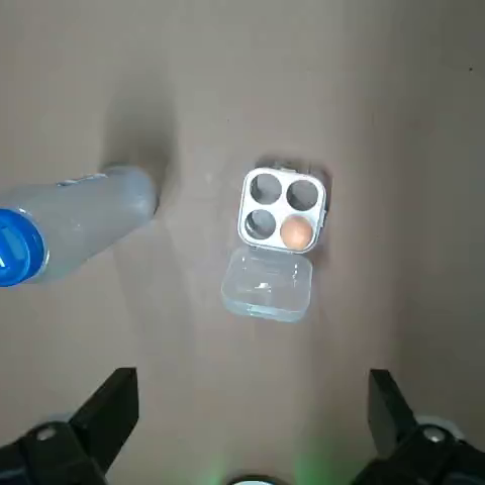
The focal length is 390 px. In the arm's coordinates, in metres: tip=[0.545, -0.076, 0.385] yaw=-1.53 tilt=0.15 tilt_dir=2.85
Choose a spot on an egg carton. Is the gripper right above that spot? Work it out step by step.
Egg carton: at (283, 207)
Going straight down, the gripper lands at: (288, 213)
Gap right in the picture ≈ -0.006 m
Gap up in the picture ≈ 0.007 m
Picture right, in the arm's axes = (cos(yaw), sin(yaw)) = (cos(-1.53), sin(-1.53)) = (0.041, -0.999)
Picture up, in the arm's axes = (-sin(yaw), cos(yaw)) = (0.999, 0.041)
Move = gap right × picture right + gap up × picture up = -0.006 × (0.041, -0.999) + 0.007 × (0.999, 0.041) = (0.007, 0.006) m
Target = tip + move = (0.545, -0.076) + (0.007, 0.006) = (0.552, -0.070) m
Length of the move = √(0.007² + 0.006²) = 0.009 m
Lined up (within 0.02 m)? 0.009 < 0.02, so yes
